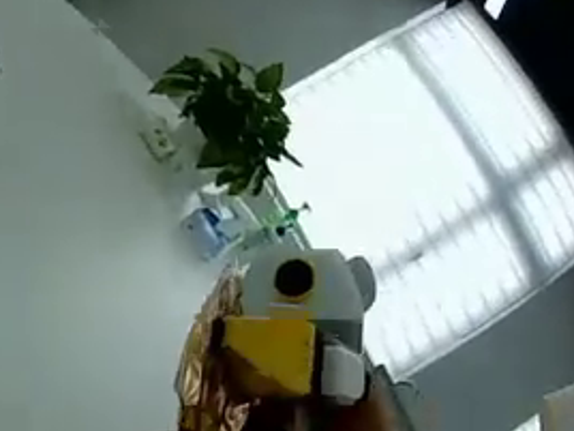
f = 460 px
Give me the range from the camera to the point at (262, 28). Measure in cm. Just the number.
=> 261
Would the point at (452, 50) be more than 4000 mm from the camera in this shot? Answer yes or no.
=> No.
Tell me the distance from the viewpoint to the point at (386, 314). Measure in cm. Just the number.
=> 243
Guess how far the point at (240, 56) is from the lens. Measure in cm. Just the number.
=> 260
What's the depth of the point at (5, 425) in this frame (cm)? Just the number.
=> 23
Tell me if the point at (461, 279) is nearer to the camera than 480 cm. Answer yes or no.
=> Yes.
